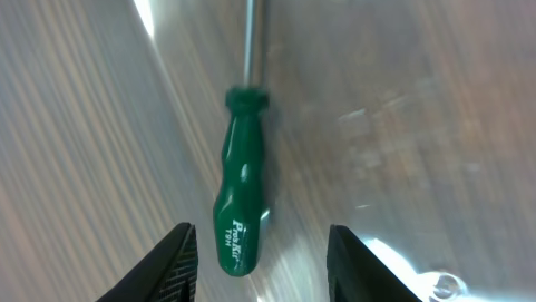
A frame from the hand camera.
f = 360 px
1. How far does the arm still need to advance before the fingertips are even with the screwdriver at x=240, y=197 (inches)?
Approx. 1.3 in
